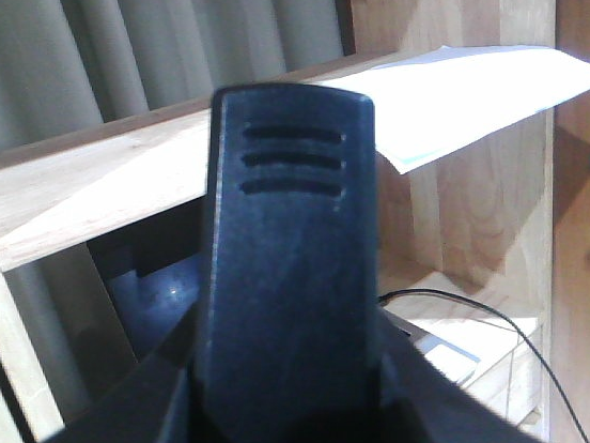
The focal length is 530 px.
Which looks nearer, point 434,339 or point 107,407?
point 107,407

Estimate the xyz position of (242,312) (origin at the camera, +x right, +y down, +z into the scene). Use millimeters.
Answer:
(-9, 16, 91)

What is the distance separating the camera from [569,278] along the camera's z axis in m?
0.676

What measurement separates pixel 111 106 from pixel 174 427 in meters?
0.682

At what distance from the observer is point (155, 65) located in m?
0.720

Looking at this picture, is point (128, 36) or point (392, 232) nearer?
point (128, 36)

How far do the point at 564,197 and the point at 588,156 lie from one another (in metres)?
0.057

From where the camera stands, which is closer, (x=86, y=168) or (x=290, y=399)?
(x=290, y=399)

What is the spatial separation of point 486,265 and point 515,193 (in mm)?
128

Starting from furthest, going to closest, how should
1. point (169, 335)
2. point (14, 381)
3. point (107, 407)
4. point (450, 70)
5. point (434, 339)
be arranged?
1. point (434, 339)
2. point (450, 70)
3. point (14, 381)
4. point (169, 335)
5. point (107, 407)

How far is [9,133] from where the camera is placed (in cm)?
64.1

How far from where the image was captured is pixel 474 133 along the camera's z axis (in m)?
0.430

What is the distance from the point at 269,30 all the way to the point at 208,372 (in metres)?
0.786

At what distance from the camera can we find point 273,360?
9.1cm

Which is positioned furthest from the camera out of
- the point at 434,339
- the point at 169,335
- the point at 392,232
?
the point at 392,232

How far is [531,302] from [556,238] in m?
0.096

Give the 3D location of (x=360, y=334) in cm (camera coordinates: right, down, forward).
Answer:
(1.1, 1.9, 9.3)

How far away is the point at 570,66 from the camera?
533 mm

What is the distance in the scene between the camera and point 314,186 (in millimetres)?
93

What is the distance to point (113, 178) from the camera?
1.244 feet

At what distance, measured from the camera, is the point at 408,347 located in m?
0.103

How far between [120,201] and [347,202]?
270mm

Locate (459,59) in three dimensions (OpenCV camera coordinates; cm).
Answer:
(17.4, -17.2, 56.2)
